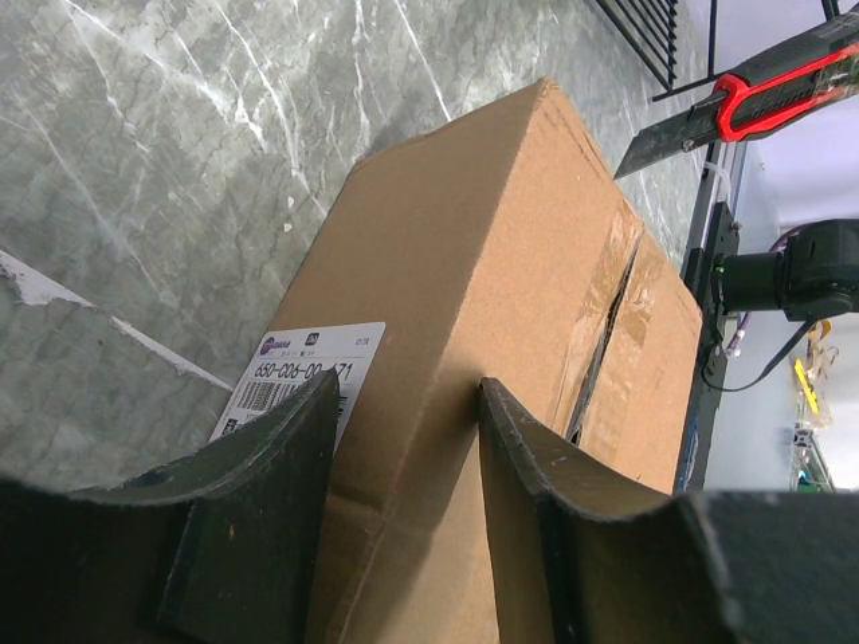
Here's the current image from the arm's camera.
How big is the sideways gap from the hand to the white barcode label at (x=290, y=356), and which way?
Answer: left by 44 mm
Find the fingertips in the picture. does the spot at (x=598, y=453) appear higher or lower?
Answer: lower
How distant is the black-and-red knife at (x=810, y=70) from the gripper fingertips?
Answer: around 196 mm
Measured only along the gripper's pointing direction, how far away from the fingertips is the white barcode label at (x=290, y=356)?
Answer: around 29 mm
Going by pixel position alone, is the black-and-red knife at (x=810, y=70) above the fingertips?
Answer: yes
